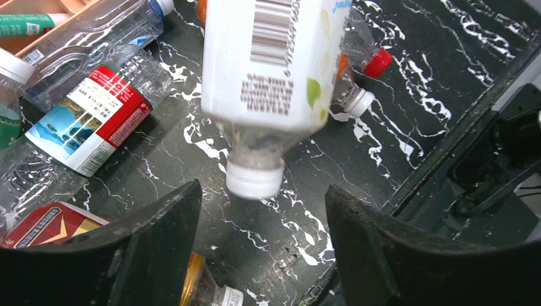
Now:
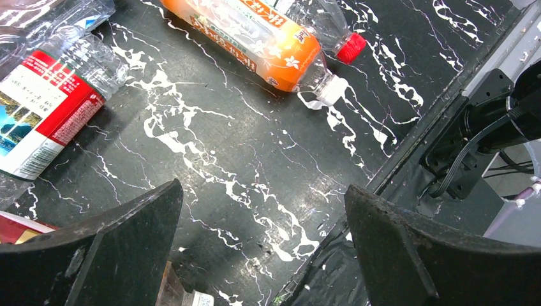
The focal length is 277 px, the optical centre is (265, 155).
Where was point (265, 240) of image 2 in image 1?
[292, 243]
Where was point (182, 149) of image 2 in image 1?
[217, 155]
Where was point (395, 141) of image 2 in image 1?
[421, 153]
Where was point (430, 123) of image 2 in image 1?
[458, 137]
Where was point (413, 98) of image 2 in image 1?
[440, 112]
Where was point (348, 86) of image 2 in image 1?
[374, 99]
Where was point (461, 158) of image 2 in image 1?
[491, 172]
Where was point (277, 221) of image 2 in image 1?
[303, 226]
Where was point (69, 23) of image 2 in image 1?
[124, 42]
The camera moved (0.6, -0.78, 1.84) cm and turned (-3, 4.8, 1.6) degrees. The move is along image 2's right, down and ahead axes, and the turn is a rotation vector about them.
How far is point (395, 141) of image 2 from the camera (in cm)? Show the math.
In image 1: (421, 153)
Lens distortion: small
With the camera's turn undone = (421, 153) rotated by (3, -4.8, -1.6) degrees = (392, 135)
Disparity in y = 135 - 141 = -6 px, too small to triangulate
Depth by eye: about 33.1 cm
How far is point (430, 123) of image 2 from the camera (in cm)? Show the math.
In image 1: (458, 137)
Lens distortion: small
With the camera's turn undone = (458, 137) rotated by (3, -4.8, -1.6) degrees = (425, 119)
Disparity in x = 425 - 430 = -5 px, too small to triangulate
Depth by eye: about 35.1 cm
